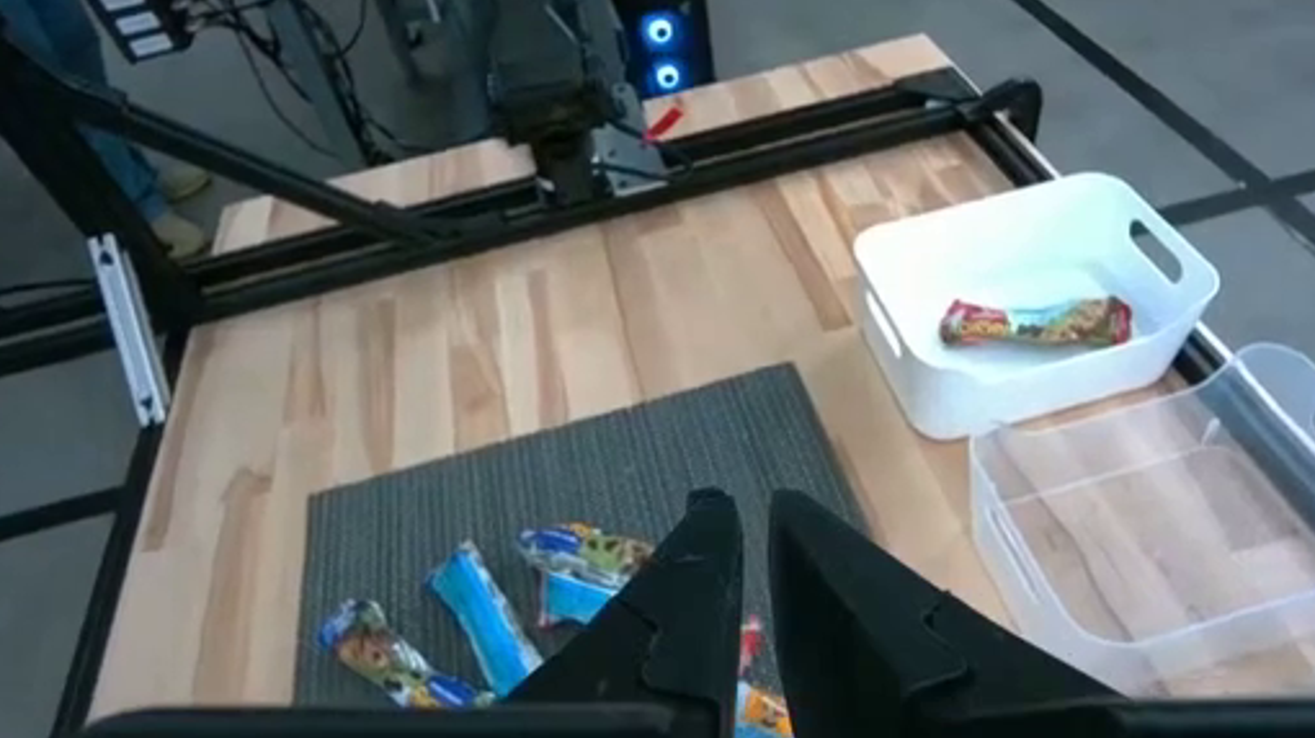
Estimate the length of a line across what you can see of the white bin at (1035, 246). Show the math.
Real size ≈ 15.4 cm
Opposite edges: (1009, 191), (1070, 405)
Size in the image = √((1070 − 1009)² + (405 − 191)²) = 223 px
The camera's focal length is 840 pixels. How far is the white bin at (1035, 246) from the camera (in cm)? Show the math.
Distance = focal length × real size / size in the image = 840 × 15.4 / 223 = 58.0 cm
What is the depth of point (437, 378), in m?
0.652
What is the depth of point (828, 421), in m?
0.569
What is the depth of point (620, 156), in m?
0.758
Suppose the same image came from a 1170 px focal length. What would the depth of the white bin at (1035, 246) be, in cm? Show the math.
Distance = focal length × real size / size in the image = 1170 × 15.4 / 223 = 80.8 cm
